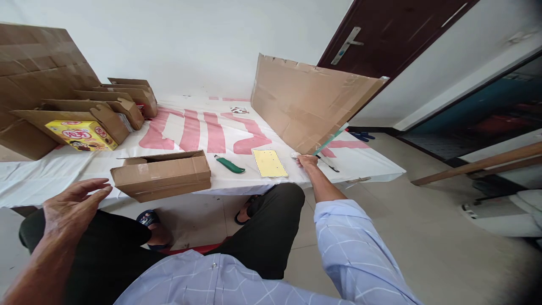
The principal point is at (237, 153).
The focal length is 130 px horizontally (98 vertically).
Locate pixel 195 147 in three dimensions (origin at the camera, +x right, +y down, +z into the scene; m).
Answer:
(-0.197, -0.036, 0.628)

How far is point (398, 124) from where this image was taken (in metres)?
1.931

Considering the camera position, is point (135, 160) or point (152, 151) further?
point (152, 151)

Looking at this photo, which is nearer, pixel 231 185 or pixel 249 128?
pixel 231 185

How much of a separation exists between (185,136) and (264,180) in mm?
480

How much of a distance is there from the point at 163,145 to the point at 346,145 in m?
1.011

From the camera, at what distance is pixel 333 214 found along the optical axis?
308mm

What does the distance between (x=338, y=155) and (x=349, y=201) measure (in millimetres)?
480

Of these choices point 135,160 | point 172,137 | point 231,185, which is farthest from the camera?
point 172,137

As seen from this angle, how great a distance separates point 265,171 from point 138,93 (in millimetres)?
795

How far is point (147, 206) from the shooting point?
844mm

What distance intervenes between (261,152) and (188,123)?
481mm

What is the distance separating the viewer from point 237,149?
0.644 m

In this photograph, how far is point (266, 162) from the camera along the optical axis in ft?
1.941

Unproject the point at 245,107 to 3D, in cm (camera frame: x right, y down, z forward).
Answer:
(6.5, -48.0, 106.2)

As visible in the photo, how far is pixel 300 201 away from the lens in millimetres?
453

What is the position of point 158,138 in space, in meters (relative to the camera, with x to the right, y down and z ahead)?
(-0.384, -0.097, 0.653)

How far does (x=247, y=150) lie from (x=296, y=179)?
27.0 cm

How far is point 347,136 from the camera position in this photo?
89.8cm

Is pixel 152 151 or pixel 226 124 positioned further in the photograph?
pixel 226 124

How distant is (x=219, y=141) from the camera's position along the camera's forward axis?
0.679 m

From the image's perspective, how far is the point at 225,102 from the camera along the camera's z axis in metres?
1.133

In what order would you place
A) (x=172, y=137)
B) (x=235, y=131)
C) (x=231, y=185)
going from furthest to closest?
(x=235, y=131) → (x=172, y=137) → (x=231, y=185)
